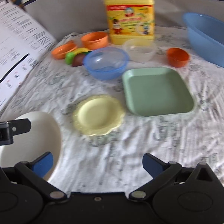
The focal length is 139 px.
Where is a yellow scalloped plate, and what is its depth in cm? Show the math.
Position in the image: (99, 115)
Edge pixels: (75, 128), (121, 104)
Apparent size = √((121 - 75)² + (128 - 104)²) = 52 px
Actual size ≈ 9.9 cm
Distance = focal length · actual size / apparent size = 139 · 9.9 / 52 = 26.5 cm
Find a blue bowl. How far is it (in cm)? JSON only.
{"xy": [105, 61], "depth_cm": 35.1}
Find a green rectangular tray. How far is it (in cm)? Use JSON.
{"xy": [157, 91], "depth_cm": 27.4}
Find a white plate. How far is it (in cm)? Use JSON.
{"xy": [40, 135], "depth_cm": 25.9}
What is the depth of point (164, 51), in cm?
34.8
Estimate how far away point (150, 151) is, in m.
0.206
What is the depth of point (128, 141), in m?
0.224
